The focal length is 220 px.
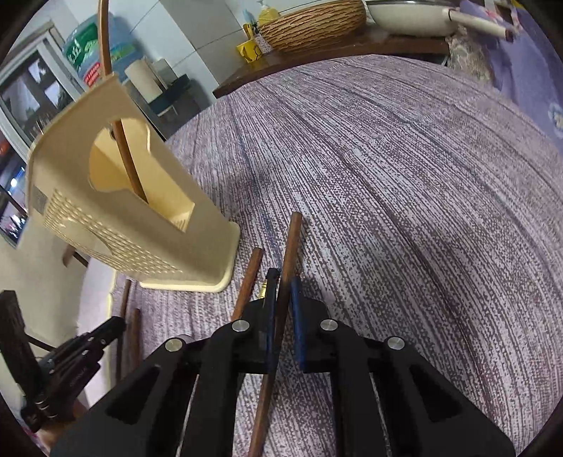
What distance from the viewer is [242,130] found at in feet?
0.971

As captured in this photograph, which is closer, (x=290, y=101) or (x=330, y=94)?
(x=330, y=94)

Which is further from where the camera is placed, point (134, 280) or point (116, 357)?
point (134, 280)

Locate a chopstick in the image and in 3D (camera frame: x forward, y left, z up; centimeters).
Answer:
[248,282], at (14.6, 2.3, -3.7)

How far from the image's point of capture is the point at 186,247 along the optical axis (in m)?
0.126

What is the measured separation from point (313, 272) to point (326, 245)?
0.066 ft

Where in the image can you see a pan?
(412,12)

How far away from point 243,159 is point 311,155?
3.50 inches

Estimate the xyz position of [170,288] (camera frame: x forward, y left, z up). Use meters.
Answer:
(0.177, 0.102, -0.055)

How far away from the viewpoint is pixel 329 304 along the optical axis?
0.393 feet

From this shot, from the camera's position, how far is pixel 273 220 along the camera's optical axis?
6.82 inches

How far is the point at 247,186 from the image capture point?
21.3cm

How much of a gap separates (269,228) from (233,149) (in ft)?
0.512

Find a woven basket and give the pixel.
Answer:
(313, 20)

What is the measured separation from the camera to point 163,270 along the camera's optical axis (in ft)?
0.460

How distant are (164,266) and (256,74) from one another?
68.0 centimetres

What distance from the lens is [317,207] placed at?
0.162 metres

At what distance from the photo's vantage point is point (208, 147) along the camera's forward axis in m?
0.313

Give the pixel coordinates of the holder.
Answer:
(115, 211)

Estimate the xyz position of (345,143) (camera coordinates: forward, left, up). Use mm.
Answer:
(188, -60, 80)

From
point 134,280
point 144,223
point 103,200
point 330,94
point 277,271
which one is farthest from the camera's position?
point 330,94
